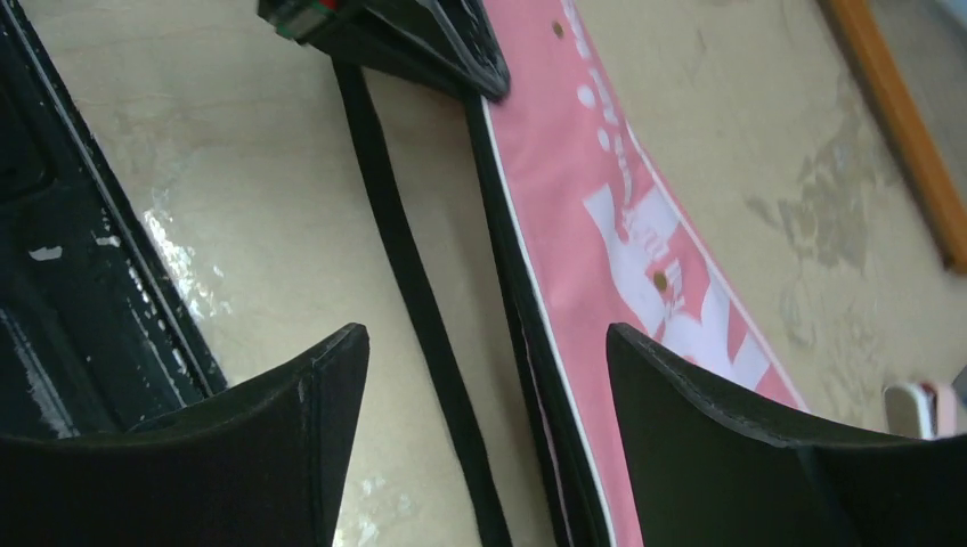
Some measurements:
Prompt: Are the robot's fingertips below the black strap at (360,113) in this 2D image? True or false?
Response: true

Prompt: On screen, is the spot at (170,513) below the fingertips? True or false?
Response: true

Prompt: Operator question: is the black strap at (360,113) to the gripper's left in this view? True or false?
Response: true

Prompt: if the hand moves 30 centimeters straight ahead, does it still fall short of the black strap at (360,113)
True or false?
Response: false

